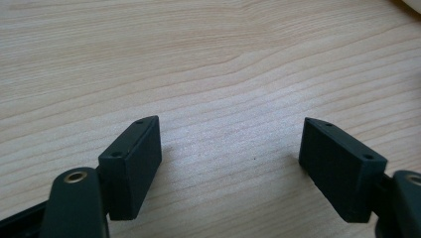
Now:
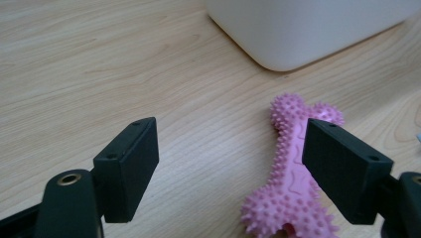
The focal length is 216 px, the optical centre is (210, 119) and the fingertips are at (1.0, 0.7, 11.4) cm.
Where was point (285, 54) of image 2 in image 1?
out of view
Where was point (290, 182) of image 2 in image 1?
out of view
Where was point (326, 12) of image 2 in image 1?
out of view
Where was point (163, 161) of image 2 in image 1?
[268, 112]
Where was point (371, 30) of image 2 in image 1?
out of view
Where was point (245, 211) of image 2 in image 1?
out of view
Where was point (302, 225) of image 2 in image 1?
out of view
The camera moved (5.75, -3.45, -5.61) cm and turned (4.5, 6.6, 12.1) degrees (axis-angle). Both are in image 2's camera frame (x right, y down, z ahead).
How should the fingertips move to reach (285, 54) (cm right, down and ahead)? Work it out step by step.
Match in image 1: out of view, so can't triangulate
Depth ≈ 20.4 cm
Right of the camera = (x - centre x) · depth / focal length = (285 - 210) · 20.4 / 216 = 7.1 cm
Down from the camera = (y - centre y) · depth / focal length = (54 - 119) · 20.4 / 216 = -6.1 cm
Offset = (right, down, depth) - fingertips = (7.1, -6.1, 20.4) - (1.0, 0.7, 11.4) = (6.1, -6.8, 9.0) cm
Would closing now pinch that exact spot? no
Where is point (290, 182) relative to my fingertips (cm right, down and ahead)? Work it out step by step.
Match in image 1: out of view, so can't triangulate
Depth ≈ 13.7 cm
Right of the camera = (x - centre x) · depth / focal length = (290 - 210) · 13.7 / 216 = 5.1 cm
Down from the camera = (y - centre y) · depth / focal length = (182 - 119) · 13.7 / 216 = 4.0 cm
Offset = (right, down, depth) - fingertips = (5.1, 4.0, 13.7) - (1.0, 0.7, 11.4) = (4.1, 3.3, 2.3) cm
Would closing now pinch that exact spot? no
